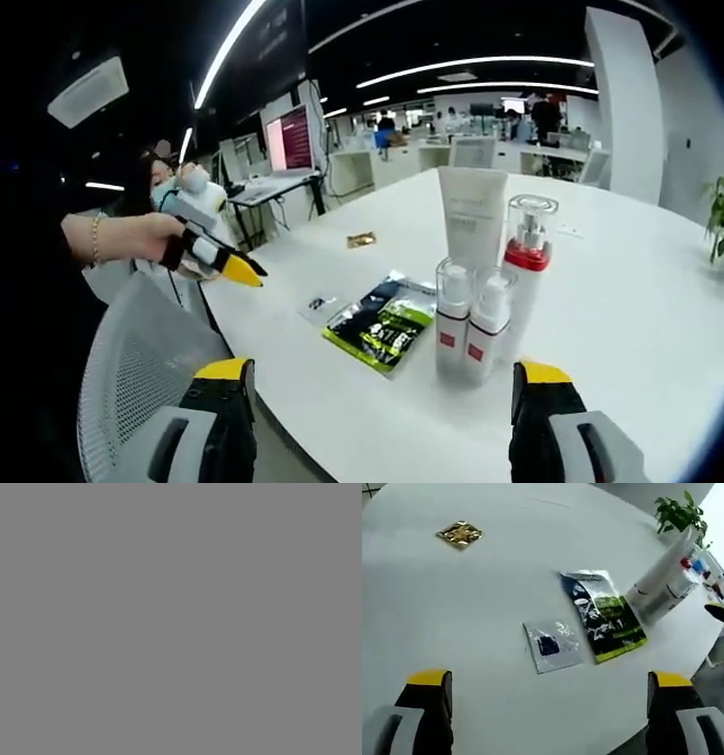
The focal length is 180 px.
Along the camera's viewing axis, the spot at pixel 568,679 is 0.197 metres out.
From where the picture was taken, the worktop located at 401,602 is about 0.163 metres away.
The spot at pixel 629,640 lies at roughly 0.256 metres from the camera.
The camera is separated from the spot at pixel 592,565 by 0.331 metres.
